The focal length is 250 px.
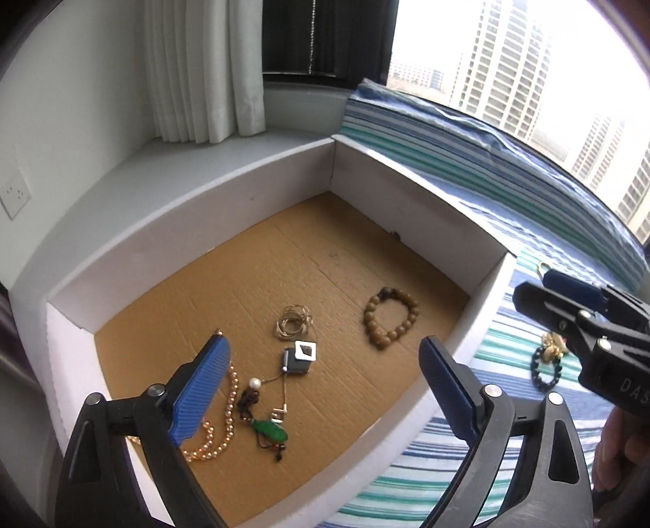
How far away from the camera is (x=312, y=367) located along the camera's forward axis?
0.241m

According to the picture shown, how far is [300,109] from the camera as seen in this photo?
0.541 m

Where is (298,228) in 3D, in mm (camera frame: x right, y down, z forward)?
(-35, -57, 358)

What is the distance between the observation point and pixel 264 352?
0.810 ft

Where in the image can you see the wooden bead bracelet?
(390, 323)

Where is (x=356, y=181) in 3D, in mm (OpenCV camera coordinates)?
(52, -132, 363)

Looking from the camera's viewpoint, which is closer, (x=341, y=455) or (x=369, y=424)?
(x=341, y=455)

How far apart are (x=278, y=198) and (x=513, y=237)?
17.94 inches

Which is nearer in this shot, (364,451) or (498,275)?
(364,451)

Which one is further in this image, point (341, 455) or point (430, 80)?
point (430, 80)

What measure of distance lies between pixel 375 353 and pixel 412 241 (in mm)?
172

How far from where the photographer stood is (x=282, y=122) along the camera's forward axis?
58.1 centimetres

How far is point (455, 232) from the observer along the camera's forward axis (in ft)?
0.911

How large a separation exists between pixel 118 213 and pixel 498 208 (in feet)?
2.695

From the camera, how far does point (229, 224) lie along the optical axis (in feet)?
1.052

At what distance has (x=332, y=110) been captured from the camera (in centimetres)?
51.9

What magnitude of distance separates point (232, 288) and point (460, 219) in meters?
0.287

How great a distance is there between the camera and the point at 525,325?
0.280 m
